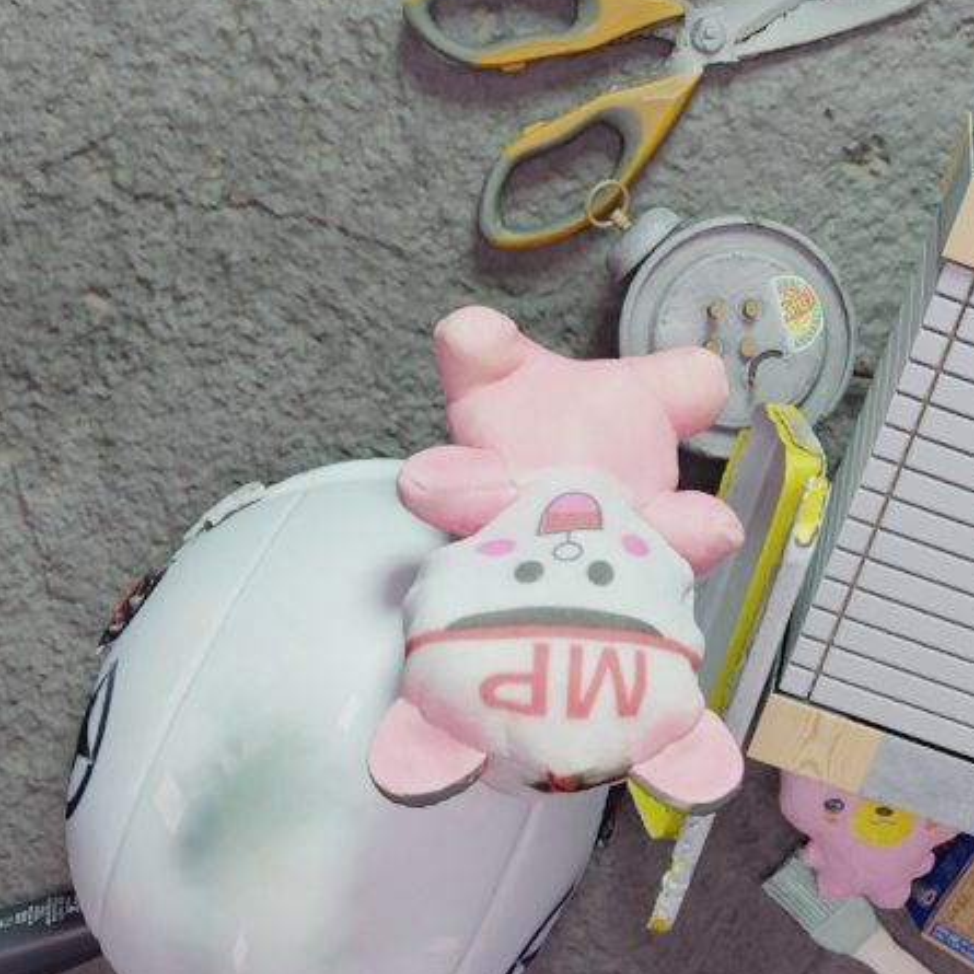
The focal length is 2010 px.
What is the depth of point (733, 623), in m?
0.830
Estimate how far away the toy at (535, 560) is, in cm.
77.8
